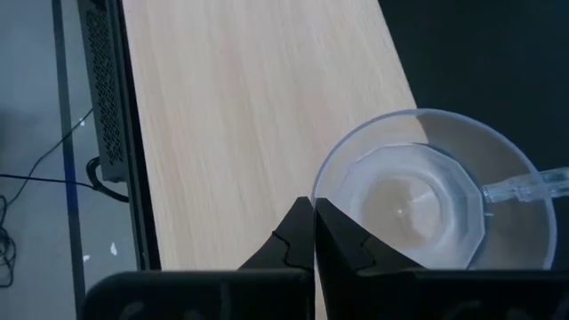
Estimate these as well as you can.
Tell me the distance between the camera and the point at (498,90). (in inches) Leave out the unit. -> 10.2
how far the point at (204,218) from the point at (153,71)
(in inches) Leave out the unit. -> 4.3
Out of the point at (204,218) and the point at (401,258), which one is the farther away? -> point at (204,218)
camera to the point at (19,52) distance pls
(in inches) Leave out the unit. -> 60.2
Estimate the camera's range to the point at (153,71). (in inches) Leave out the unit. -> 8.0
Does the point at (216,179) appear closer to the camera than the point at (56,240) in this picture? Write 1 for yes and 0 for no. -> 1
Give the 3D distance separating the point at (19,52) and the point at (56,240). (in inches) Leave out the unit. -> 40.6
